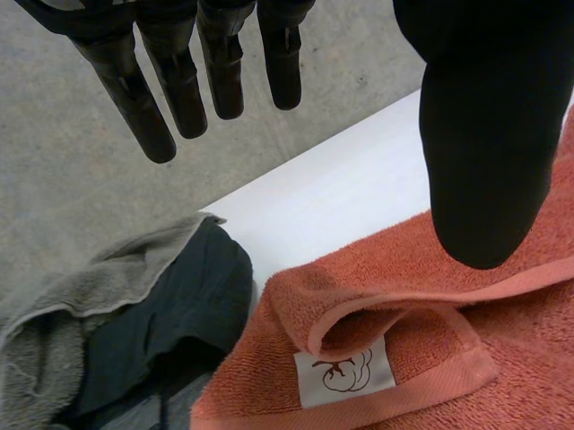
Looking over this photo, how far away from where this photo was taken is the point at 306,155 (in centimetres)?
67.6

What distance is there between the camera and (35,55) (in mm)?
521

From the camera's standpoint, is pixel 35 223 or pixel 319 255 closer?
pixel 319 255

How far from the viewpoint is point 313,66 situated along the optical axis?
0.67m

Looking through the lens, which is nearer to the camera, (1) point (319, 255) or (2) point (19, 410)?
(2) point (19, 410)

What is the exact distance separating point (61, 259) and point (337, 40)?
64.8 centimetres

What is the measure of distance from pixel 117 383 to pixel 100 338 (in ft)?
0.17

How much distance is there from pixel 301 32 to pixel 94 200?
480 millimetres

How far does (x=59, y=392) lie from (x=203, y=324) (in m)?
0.11

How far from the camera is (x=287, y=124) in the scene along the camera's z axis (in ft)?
2.26

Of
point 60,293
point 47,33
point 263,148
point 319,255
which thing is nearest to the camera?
point 60,293

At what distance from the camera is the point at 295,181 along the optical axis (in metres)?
0.57

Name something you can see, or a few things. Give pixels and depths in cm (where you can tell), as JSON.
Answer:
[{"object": "dark garment", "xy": [179, 305], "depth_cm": 28.0}, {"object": "white label", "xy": [345, 376]}]

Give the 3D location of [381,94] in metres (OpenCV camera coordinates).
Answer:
(0.198, -0.261, 0.741)

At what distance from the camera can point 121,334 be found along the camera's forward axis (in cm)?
29.1

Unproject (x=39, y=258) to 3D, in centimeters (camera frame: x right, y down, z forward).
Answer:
(-42.7, 7.0, 59.9)

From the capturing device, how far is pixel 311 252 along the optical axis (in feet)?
1.19

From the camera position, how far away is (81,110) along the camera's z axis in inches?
22.08
